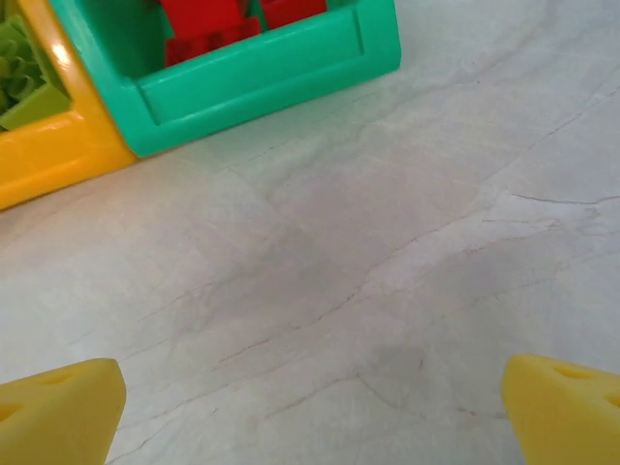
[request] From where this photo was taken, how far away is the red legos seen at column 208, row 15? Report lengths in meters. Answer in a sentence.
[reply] It's about 0.171 m away.
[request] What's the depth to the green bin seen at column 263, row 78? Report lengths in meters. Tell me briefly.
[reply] Depth: 0.154 m.
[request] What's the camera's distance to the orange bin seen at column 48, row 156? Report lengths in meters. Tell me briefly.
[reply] 0.163 m or so.
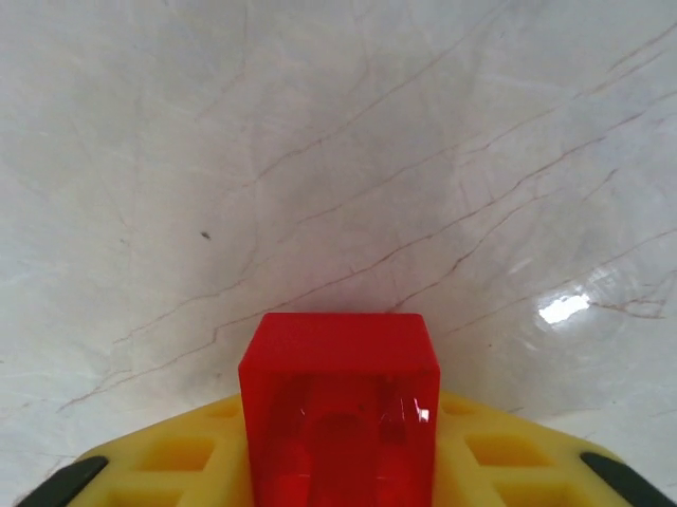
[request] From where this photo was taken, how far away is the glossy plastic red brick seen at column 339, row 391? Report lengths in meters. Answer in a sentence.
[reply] It's about 0.068 m away.
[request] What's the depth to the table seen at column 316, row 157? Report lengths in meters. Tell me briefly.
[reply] Depth: 0.080 m.
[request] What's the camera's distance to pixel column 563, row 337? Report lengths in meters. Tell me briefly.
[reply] 0.086 m or so.
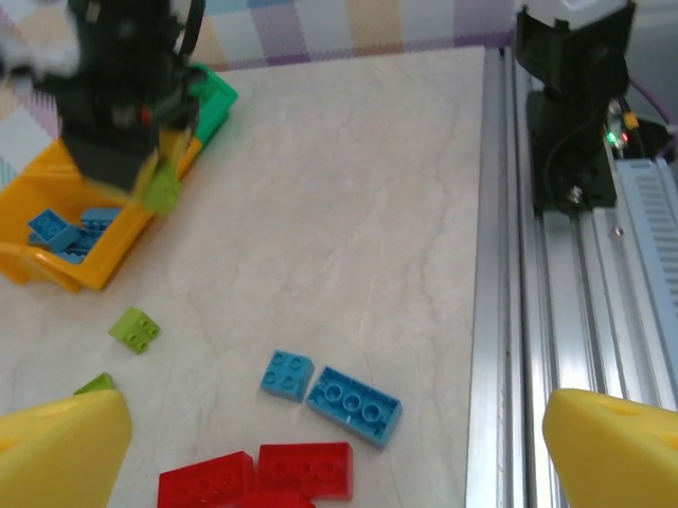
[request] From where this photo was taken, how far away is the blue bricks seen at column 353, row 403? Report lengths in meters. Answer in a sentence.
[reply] It's about 0.306 m away.
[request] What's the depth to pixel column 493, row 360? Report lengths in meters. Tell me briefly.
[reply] Depth: 0.321 m.
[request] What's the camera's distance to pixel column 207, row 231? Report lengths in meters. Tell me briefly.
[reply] 0.487 m or so.
